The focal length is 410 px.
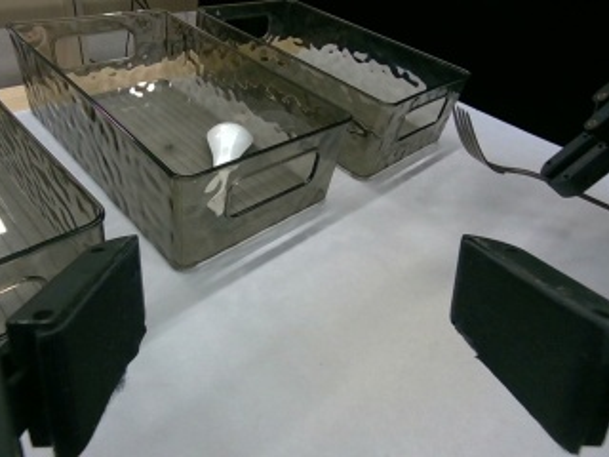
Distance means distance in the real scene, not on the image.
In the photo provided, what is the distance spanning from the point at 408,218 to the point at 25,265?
284 mm

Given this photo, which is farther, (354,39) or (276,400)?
(354,39)

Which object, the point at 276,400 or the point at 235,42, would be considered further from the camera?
the point at 235,42

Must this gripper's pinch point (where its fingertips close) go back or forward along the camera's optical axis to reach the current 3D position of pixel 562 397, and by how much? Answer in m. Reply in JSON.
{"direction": "back", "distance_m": 0.042}

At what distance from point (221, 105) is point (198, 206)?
203 millimetres

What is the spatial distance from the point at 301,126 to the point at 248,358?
0.196m

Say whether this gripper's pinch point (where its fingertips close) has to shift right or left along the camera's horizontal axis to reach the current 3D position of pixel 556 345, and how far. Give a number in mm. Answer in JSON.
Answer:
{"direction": "right", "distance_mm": 43}

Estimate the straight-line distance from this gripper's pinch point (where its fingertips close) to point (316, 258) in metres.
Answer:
0.187

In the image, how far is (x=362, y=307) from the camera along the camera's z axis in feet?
0.904

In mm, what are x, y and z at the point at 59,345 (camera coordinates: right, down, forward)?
(-36, 17, 57)

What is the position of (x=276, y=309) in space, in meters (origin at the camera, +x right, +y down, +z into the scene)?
(-0.018, 0.051, 0.260)

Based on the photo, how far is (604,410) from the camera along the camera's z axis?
6.8 cm

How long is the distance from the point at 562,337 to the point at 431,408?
18.3 centimetres

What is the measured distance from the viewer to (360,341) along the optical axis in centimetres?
25.5

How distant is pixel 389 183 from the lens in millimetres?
393

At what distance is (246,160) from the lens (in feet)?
0.789

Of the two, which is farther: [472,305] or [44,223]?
[44,223]

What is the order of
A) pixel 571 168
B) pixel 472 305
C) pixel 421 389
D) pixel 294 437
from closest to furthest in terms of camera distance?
pixel 472 305 → pixel 294 437 → pixel 421 389 → pixel 571 168

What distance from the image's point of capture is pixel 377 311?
277 mm

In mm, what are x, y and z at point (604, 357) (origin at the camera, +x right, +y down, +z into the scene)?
(44, 19, 65)

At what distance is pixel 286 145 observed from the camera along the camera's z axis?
26.1cm

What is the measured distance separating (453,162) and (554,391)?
40.0cm

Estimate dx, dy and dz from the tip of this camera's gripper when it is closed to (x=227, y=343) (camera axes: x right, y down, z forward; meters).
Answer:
(-0.043, 0.059, 0.120)

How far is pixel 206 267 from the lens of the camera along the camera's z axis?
27.2 centimetres

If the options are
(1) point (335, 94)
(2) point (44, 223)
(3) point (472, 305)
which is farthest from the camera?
(1) point (335, 94)

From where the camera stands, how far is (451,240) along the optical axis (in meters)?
0.348

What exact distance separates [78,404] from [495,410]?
0.240 m
